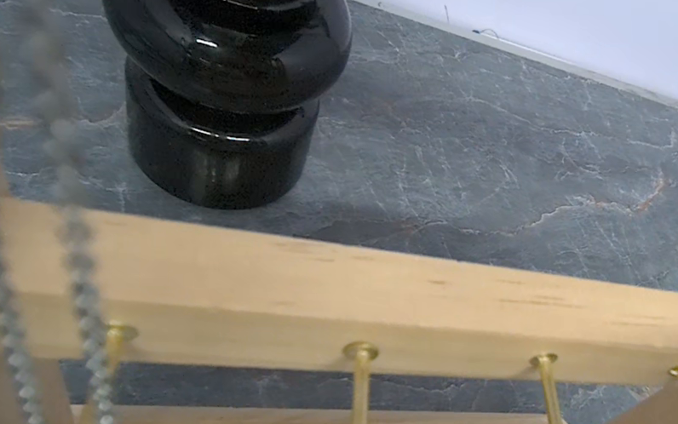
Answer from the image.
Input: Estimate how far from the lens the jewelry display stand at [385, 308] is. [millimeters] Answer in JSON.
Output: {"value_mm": 107}
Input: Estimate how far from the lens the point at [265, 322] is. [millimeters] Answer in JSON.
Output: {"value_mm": 102}
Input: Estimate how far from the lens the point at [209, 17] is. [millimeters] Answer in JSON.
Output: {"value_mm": 263}
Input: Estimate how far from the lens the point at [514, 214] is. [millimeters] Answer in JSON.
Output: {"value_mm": 391}
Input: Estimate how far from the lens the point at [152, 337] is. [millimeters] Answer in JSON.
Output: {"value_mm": 104}
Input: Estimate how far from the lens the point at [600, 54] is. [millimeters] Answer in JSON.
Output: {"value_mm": 551}
